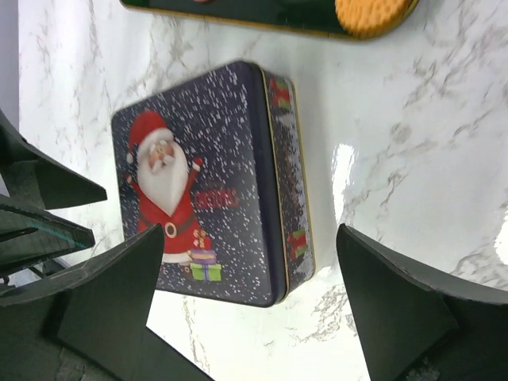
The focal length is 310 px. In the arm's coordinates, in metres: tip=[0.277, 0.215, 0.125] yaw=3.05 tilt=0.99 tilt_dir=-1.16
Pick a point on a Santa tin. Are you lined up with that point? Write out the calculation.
Santa tin: pixel (209, 150)
Going straight down, the gripper lands at: (333, 212)
Gap right in the image: about -0.066 m
Gap up in the image: about 0.046 m
Image right, in the arm's axes = (cos(yaw), sin(yaw)) = (cos(3.05), sin(3.05)) = (-0.996, 0.091)
Image up, in the arm's axes = (-sin(yaw), cos(yaw)) = (-0.091, -0.996)
Move = gap right * image right + gap up * image up = -0.066 * (-0.996, 0.091) + 0.046 * (-0.091, -0.996) = (0.062, -0.052) m
Target = tip + move = (0.277, 0.215) + (0.062, -0.052) = (0.339, 0.163) m
Distance to move = sqrt(0.062^2 + (-0.052)^2) = 0.081 m
Lined up (within 0.02 m)? 0.081 >= 0.02, so no
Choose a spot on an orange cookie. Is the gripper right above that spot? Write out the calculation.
Orange cookie: pixel (366, 19)
Going straight down, the gripper lands at: (333, 212)
Gap right in the image: about 0.030 m
Gap up in the image: about 0.128 m
Image right, in the arm's axes = (cos(yaw), sin(yaw)) = (cos(3.05), sin(3.05)) = (-0.996, 0.091)
Image up, in the arm's axes = (-sin(yaw), cos(yaw)) = (-0.091, -0.996)
Move = gap right * image right + gap up * image up = 0.030 * (-0.996, 0.091) + 0.128 * (-0.091, -0.996) = (-0.042, -0.125) m
Target = tip + move = (0.277, 0.215) + (-0.042, -0.125) = (0.235, 0.090) m
Distance to move = sqrt((-0.042)^2 + (-0.125)^2) = 0.132 m
Lined up (within 0.02 m)? 0.132 >= 0.02, so no
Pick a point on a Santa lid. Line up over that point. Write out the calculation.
Santa lid: pixel (148, 128)
Going straight down, the gripper lands at: (333, 212)
Gap right in the image: about -0.135 m
Gap up in the image: about 0.068 m
Image right, in the arm's axes = (cos(yaw), sin(yaw)) = (cos(3.05), sin(3.05)) = (-0.996, 0.091)
Image up, in the arm's axes = (-sin(yaw), cos(yaw)) = (-0.091, -0.996)
Move = gap right * image right + gap up * image up = -0.135 * (-0.996, 0.091) + 0.068 * (-0.091, -0.996) = (0.128, -0.080) m
Target = tip + move = (0.277, 0.215) + (0.128, -0.080) = (0.405, 0.135) m
Distance to move = sqrt(0.128^2 + (-0.080)^2) = 0.151 m
Lined up before the move (within 0.02 m)? 0.151 >= 0.02, so no
